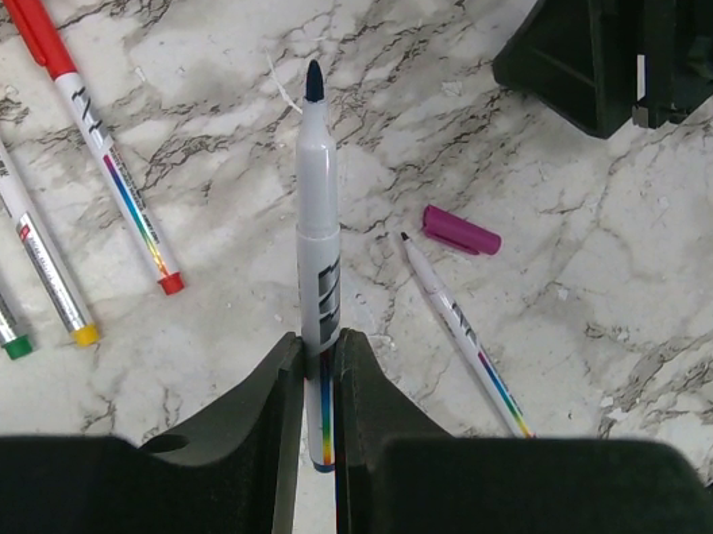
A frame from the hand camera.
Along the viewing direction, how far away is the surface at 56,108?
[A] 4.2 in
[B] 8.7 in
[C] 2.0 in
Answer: [B] 8.7 in
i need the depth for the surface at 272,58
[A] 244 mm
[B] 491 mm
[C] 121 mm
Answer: [A] 244 mm
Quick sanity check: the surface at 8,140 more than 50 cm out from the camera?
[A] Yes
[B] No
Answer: [B] No
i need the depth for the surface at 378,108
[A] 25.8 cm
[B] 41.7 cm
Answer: [A] 25.8 cm
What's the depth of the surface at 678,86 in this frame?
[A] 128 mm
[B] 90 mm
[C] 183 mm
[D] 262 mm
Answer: [C] 183 mm
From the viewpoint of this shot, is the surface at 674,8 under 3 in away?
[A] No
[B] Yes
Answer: [A] No
